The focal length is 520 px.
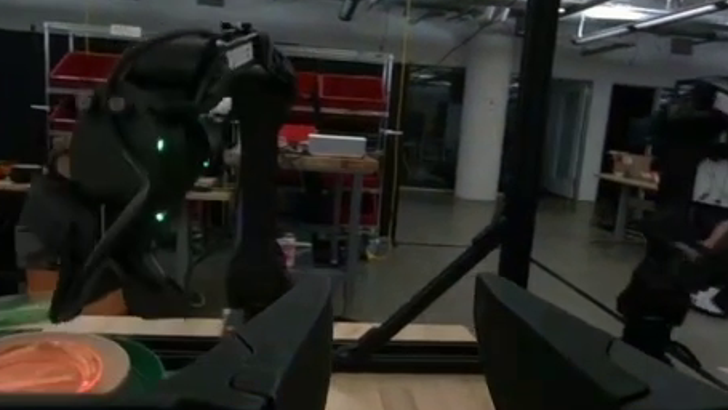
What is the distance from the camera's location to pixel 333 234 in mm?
3850

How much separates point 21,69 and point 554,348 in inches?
214.40

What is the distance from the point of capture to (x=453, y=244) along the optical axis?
506.9cm

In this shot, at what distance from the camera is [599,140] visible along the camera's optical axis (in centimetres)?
588.7

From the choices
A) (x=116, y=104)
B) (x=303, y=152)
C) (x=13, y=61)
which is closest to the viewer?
(x=116, y=104)

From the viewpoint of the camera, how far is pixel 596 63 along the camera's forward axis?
5762mm

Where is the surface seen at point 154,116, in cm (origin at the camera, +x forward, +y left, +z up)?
(38.8, 15.7, 6.6)

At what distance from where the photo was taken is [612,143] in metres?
5.861

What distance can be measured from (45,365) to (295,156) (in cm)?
260.4

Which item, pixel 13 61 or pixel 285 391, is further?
pixel 13 61

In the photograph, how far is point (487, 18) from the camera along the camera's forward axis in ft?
19.148

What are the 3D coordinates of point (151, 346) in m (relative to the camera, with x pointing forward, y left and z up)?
(0.784, 0.324, -0.216)

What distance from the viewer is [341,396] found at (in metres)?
0.699

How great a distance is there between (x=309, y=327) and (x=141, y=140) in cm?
34.3

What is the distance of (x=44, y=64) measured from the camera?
4.537 m

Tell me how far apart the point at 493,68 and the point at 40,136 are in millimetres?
4606

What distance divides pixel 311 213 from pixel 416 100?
258.7cm

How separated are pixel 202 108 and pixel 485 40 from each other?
5.896 meters

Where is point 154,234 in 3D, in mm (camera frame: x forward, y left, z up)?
(428, 173, -25)

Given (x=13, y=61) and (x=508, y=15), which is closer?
(x=13, y=61)

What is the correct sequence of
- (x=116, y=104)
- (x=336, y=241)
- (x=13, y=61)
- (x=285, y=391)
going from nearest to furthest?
(x=285, y=391) → (x=116, y=104) → (x=336, y=241) → (x=13, y=61)

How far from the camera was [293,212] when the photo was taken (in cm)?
384.1

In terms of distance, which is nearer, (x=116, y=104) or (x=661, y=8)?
(x=116, y=104)
